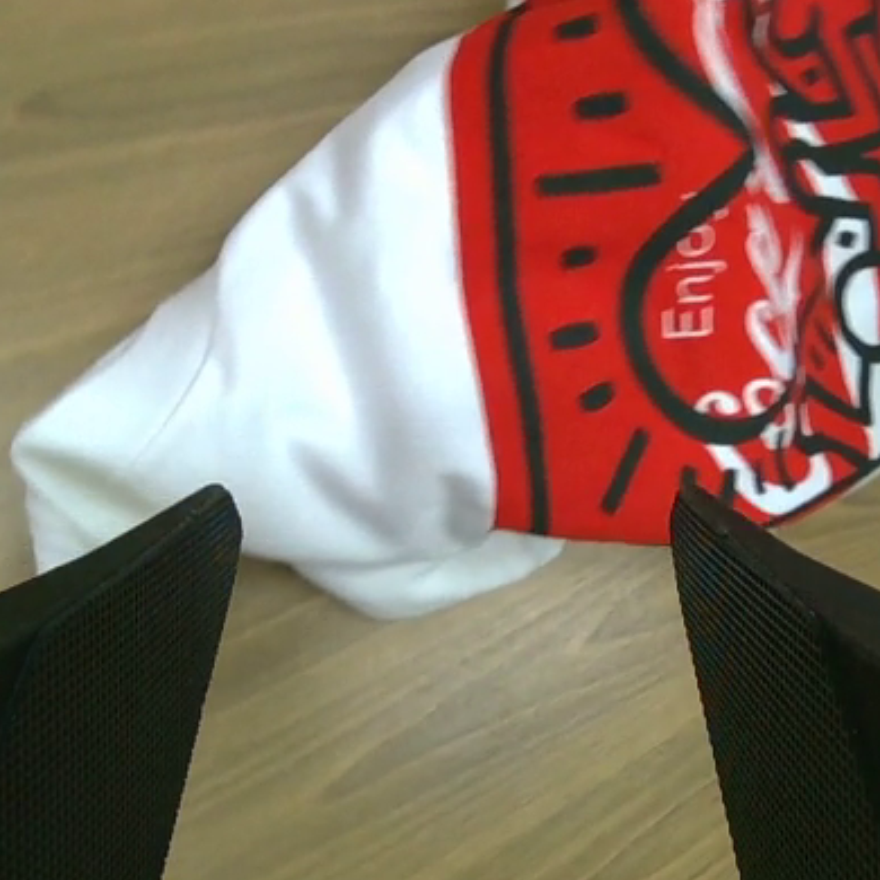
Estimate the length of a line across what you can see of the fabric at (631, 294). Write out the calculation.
True span ≈ 19.7 cm
Opposite edges: (412, 63), (826, 500)
Span in the image = √((826 - 412)² + (500 - 63)²) = 602 px
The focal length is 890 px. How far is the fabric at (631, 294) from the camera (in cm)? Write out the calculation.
Depth = focal length · true span / span in the image = 890 · 19.7 / 602 = 29.1 cm
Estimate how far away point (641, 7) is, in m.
0.233
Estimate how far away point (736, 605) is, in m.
0.114
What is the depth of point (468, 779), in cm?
27.5
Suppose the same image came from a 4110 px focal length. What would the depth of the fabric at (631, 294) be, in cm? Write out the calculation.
Depth = focal length · true span / span in the image = 4110 · 19.7 / 602 = 134.5 cm
